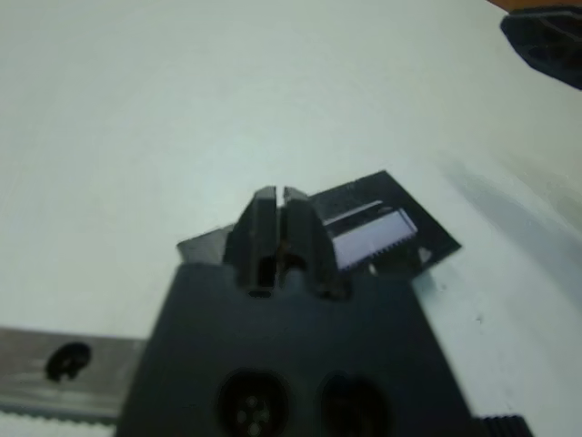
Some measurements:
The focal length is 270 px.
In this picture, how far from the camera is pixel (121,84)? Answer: 171 millimetres.
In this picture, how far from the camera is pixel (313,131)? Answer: 175 millimetres.
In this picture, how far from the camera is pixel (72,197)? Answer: 125 millimetres.
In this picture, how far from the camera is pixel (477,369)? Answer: 110 millimetres.
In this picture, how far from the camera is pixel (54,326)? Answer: 96 millimetres.
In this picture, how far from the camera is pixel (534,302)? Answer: 131 millimetres.
